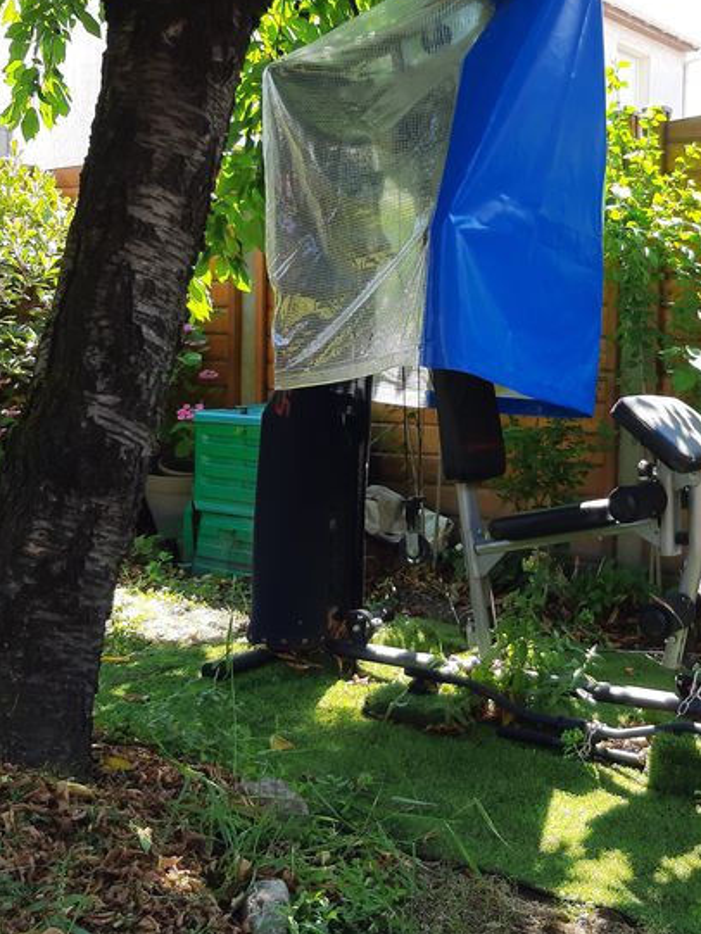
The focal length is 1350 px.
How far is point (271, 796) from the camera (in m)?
3.010
